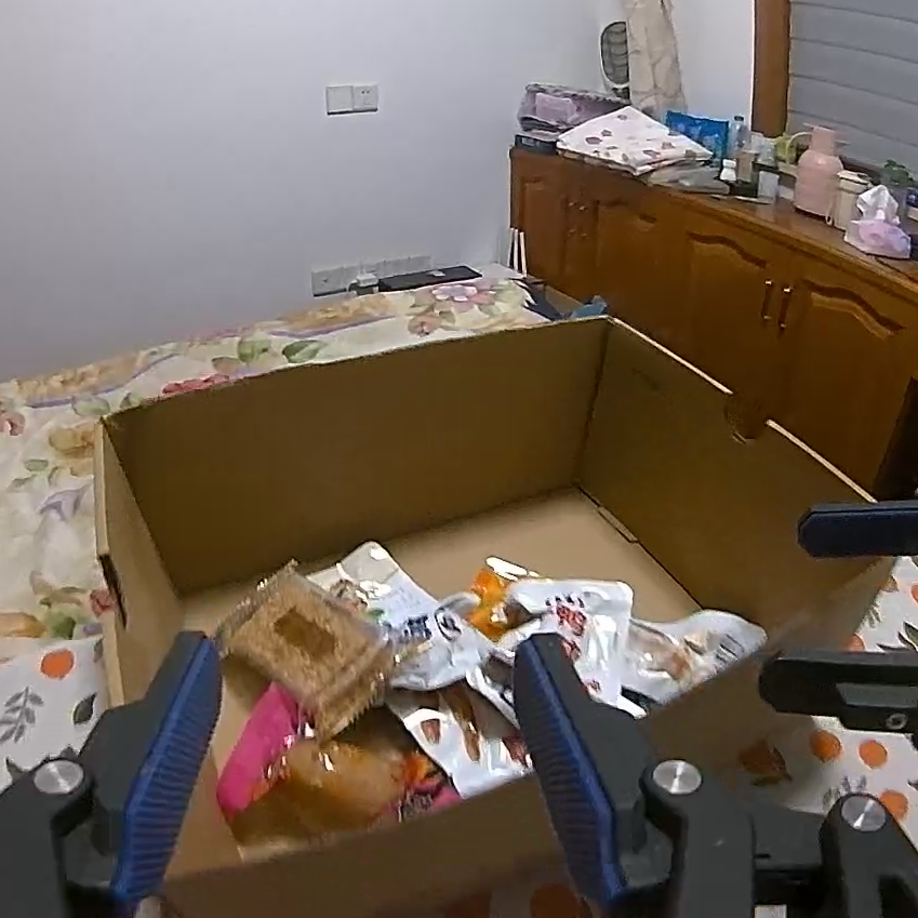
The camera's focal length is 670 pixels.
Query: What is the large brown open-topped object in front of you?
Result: A cardboard box
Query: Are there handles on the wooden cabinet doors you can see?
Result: Yes, there are
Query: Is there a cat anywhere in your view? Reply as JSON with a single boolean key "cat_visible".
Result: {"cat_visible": false}
Query: What's the minimum gripper opening that fits around the brown biscuit pack seen at [305, 640]? Answer in metres. Roughly is fine.
Result: 0.05 metres
Query: Say the depth of the brown biscuit pack seen at [305, 640]. Answer in metres. Roughly is fine.
Result: 0.29 metres
